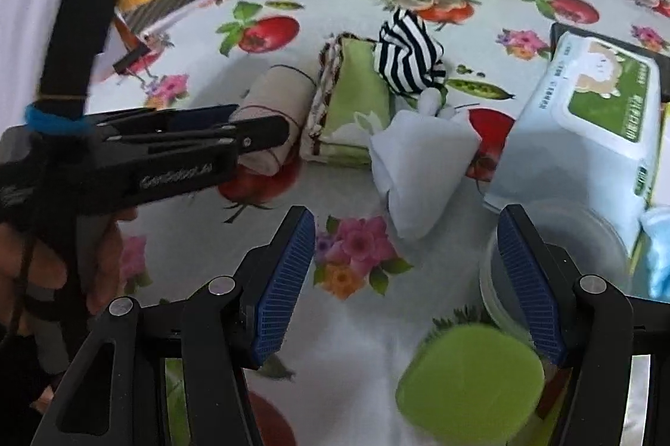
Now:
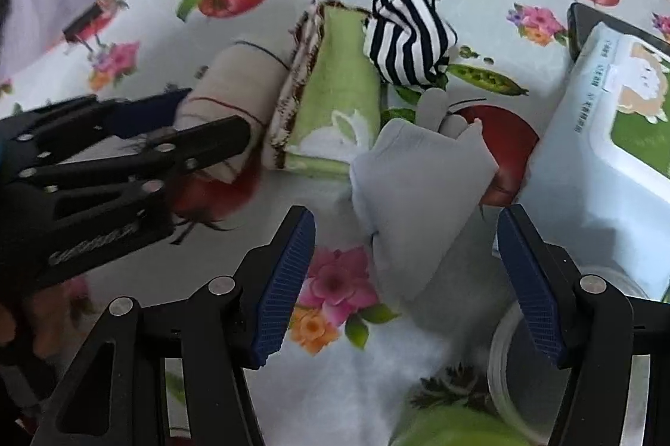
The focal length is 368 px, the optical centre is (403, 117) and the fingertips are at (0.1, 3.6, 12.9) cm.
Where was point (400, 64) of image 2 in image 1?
[401, 74]
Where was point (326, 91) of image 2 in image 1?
[347, 100]
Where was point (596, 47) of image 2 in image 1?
[560, 49]
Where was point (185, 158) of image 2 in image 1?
[243, 137]
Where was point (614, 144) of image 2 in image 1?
[573, 115]
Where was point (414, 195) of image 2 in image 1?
[418, 169]
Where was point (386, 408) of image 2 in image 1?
[405, 343]
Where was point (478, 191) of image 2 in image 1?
[466, 160]
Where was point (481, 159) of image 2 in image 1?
[468, 135]
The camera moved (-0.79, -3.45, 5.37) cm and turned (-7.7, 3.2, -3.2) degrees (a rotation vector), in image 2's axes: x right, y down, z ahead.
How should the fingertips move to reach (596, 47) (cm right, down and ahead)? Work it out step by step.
Same point in image 1: (560, 49)
Lens distortion: too large to triangulate
Estimated depth ≈ 18.2 cm
Right of the camera ≈ 10.8 cm
Down from the camera ≈ -3.9 cm
Offset = (right, down, depth) − fingertips = (10.8, -3.9, 18.2) − (0.1, 3.6, 12.9) = (10.7, -7.5, 5.3) cm
Would the fingertips close on that exact spot? no
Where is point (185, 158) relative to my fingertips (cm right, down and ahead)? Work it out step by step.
Same point in image 1: (243, 137)
Lens distortion: noticeable, but triangulation still works here
Without the rotation = (243, 137) rotated by (7.7, -3.2, 3.2) degrees = (218, 78)
Shift in y = 78 − 158 = -80 px
Pixels from centre = 78 − 117 = -39 px
Depth = (focal length × move down − pixels from centre × move ahead) / shift = (368 × (-3.45) − (-39) × 5.37) / (-80) = (-1269.6 − (-209.43)) / (-80) = -1060.17 / (-80) = 13.3 cm
Right of the camera ≈ -9.2 cm
Down from the camera ≈ 1.7 cm
Offset = (right, down, depth) − fingertips = (-9.2, 1.7, 13.3) − (0.1, 3.6, 12.9) = (-9.3, -1.9, 0.4) cm
Would the fingertips close on that exact spot? no
